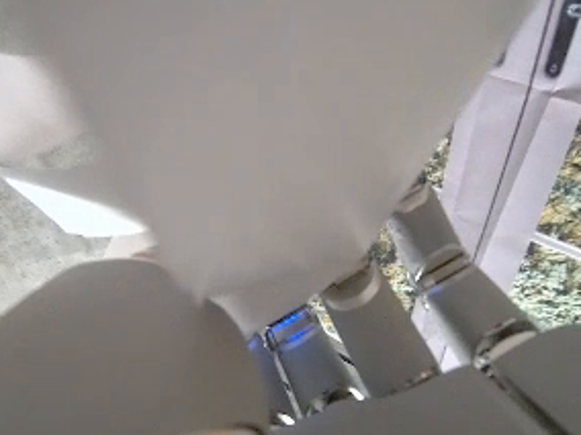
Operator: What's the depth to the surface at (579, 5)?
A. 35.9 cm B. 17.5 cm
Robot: A
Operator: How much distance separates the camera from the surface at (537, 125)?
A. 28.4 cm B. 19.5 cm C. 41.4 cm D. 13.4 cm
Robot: C
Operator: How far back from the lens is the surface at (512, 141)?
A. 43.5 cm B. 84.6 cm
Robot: A
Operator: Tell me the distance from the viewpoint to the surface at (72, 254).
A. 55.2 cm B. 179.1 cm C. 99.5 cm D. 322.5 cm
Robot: C
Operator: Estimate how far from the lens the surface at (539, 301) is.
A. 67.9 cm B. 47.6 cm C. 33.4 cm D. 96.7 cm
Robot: B
